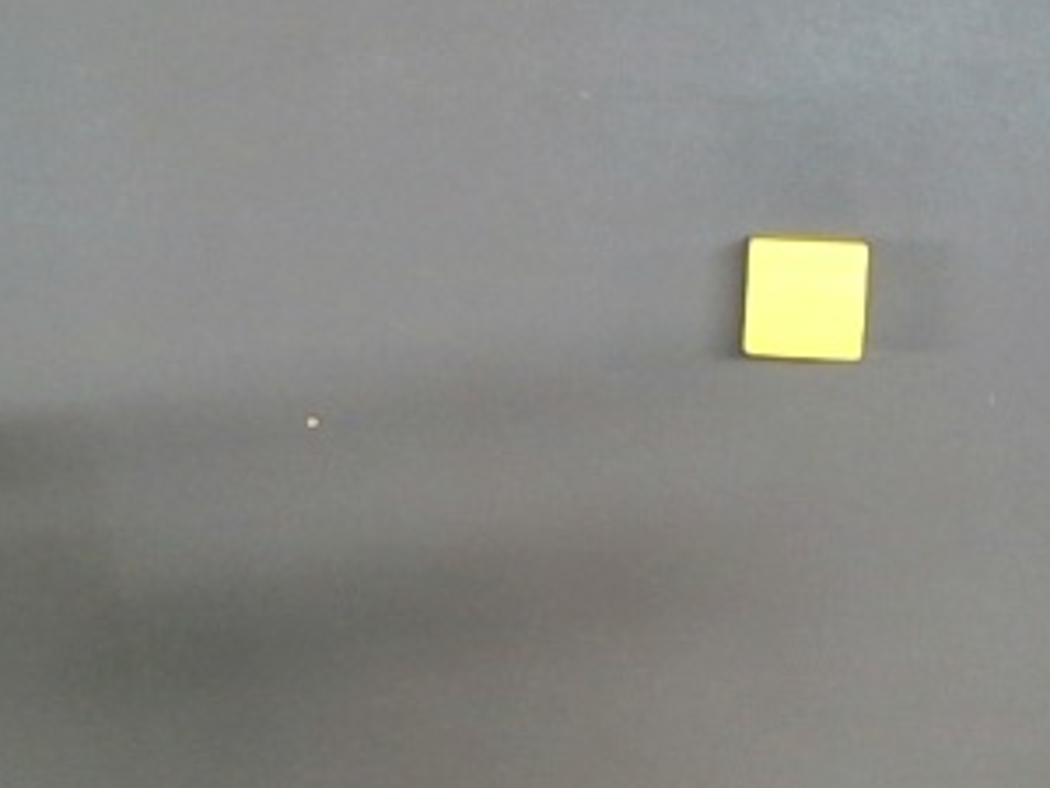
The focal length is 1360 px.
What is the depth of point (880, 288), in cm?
61.4
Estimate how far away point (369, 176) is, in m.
0.615
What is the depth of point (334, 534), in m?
0.637
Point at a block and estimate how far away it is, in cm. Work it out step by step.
Pixel: (806, 299)
Opposite edges: (742, 296), (867, 302)
Size in pixels = sqrt((867 - 742)^2 + (302 - 296)^2) = 125 px
Real size ≈ 5.2 cm
Depth = focal length * real size / size in pixels = 1360 * 5.2 / 125 = 56.6 cm
